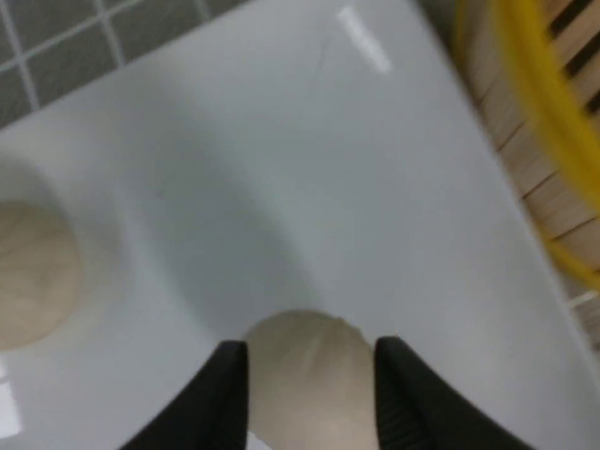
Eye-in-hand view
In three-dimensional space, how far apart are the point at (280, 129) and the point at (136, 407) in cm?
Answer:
12.8 cm
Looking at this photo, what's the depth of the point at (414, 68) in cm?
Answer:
23.8 cm
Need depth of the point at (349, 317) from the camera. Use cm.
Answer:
23.0 cm
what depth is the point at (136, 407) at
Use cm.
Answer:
22.5 cm
